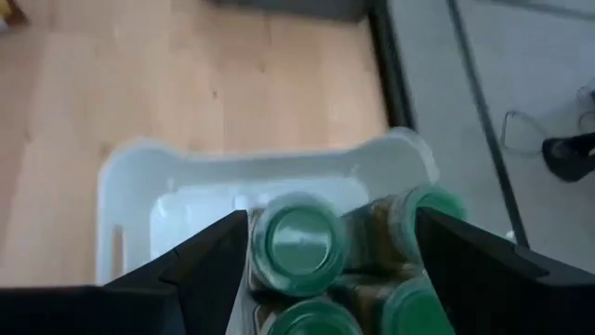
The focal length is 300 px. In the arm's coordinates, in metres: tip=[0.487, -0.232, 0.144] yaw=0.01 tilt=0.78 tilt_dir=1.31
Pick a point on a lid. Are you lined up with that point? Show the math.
Lid: at (314, 316)
Where the gripper would land if lowered straight down: (305, 234)
Error right in the picture ≈ 0.005 m
Error up in the picture ≈ -0.035 m
Picture right, in the arm's axes = (cos(yaw), sin(yaw)) = (cos(0.01), sin(0.01)) = (1.000, 0.010)
Picture up, in the arm's axes = (-sin(yaw), cos(yaw)) = (-0.010, 1.000)
Move = error right × picture right + error up × picture up = 0.005 × (1.000, 0.010) + (-0.035) × (-0.010, 1.000) = (0.005, -0.035) m
Goal = tip + move = (0.487, -0.232) + (0.005, -0.035) = (0.492, -0.267) m
Length of the move = √(0.005² + (-0.035)²) = 0.035 m
Lined up (within 0.02 m)? 0.035 ≥ 0.02, so no
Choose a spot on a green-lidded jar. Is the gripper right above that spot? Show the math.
Green-lidded jar: at (298, 238)
Where the gripper would land if lowered straight down: (305, 234)
Error right in the picture ≈ -0.003 m
Error up in the picture ≈ -0.002 m
Picture right, in the arm's axes = (cos(yaw), sin(yaw)) = (cos(0.01), sin(0.01)) = (1.000, 0.010)
Picture up, in the arm's axes = (-sin(yaw), cos(yaw)) = (-0.010, 1.000)
Move = error right × picture right + error up × picture up = -0.003 × (1.000, 0.010) + (-0.002) × (-0.010, 1.000) = (-0.003, -0.002) m
Goal = tip + move = (0.487, -0.232) + (-0.003, -0.002) = (0.484, -0.234) m
Length of the move = √((-0.003)² + (-0.002)²) = 0.004 m
Lined up (within 0.02 m)? 0.004 < 0.02, so yes
